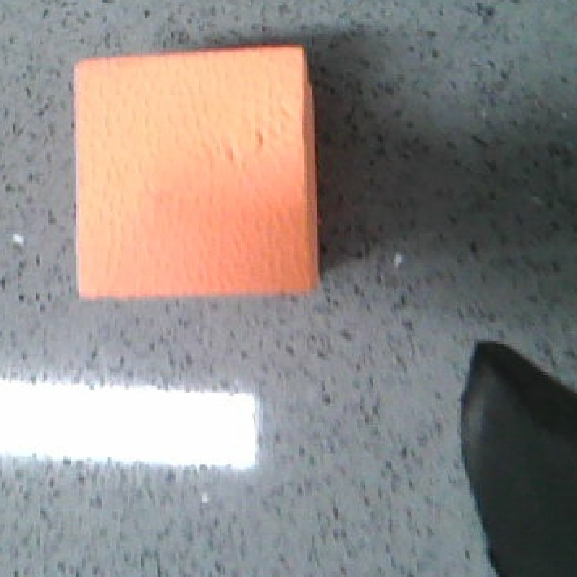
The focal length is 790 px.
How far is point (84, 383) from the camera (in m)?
0.264
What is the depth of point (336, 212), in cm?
25.5
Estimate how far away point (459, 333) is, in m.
0.247
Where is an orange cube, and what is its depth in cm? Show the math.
Location: (196, 146)
Edge pixels: (191, 52), (198, 295)
Apparent size = sqrt((198 - 191)^2 + (295 - 52)^2) = 243 px
Physical size: about 6.1 cm
Distance from the camera = focal length * physical size / apparent size = 790 * 6.1 / 243 = 19.8 cm
